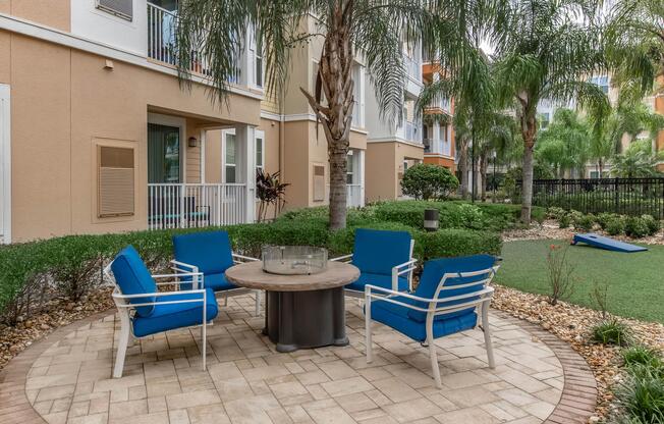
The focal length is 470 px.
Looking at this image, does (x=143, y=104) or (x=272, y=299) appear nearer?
(x=272, y=299)

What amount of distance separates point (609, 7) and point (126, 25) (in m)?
11.7

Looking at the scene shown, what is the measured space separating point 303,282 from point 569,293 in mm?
4926

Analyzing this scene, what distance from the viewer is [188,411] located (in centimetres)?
342

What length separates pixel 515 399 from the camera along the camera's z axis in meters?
3.71

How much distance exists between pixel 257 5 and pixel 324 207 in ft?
21.6

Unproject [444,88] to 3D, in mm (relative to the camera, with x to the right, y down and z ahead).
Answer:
(2009, -2208, 8305)

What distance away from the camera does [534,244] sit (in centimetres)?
1333

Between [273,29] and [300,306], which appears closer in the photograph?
[300,306]

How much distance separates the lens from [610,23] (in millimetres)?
11945

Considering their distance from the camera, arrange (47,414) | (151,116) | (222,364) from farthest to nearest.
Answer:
(151,116)
(222,364)
(47,414)

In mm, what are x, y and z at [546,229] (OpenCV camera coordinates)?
(7768, 646, 16859)

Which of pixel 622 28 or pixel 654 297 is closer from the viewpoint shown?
pixel 654 297

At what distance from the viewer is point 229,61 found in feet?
25.0

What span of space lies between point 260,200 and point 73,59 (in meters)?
7.36

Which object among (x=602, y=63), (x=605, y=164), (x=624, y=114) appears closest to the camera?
(x=602, y=63)

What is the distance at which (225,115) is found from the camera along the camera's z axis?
1095cm

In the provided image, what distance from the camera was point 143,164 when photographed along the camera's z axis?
8.98 meters

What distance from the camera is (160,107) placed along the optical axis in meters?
9.42

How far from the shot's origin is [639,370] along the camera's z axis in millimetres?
3791

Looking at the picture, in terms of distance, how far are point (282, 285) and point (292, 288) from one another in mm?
99

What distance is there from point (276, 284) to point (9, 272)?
270 centimetres

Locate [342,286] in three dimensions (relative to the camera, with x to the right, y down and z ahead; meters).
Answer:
(0.11, 0.77, 4.82)
